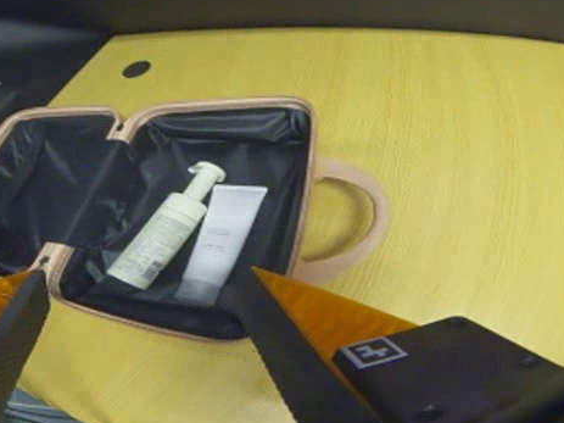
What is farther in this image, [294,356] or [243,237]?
[243,237]

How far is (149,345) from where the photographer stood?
326mm

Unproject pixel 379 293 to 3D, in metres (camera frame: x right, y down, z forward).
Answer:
(0.103, 0.090, 0.337)

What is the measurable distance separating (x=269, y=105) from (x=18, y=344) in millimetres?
342

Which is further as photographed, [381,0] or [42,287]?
[381,0]

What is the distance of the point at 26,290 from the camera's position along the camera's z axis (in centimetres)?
11.0

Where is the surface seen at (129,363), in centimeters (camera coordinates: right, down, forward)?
(-13.1, 17.9, 31.7)

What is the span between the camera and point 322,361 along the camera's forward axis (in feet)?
0.307

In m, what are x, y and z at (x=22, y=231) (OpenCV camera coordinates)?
(-0.302, 0.036, 0.360)

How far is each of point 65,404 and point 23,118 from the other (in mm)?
437

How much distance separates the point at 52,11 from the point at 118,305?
0.547 m

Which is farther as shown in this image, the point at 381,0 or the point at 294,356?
the point at 381,0

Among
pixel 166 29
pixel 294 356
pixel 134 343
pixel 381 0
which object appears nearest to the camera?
pixel 294 356

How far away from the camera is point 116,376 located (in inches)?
12.16

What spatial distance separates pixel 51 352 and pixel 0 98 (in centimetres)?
55.7

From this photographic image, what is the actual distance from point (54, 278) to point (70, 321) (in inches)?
3.64

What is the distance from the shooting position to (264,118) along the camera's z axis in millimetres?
383

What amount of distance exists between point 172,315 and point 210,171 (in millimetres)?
167

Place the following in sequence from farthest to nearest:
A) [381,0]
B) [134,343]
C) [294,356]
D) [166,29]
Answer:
[166,29]
[381,0]
[134,343]
[294,356]

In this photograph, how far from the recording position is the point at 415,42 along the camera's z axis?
48.5cm

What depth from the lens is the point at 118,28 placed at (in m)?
0.515

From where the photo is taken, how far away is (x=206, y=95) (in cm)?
47.3

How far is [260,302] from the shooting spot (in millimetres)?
138
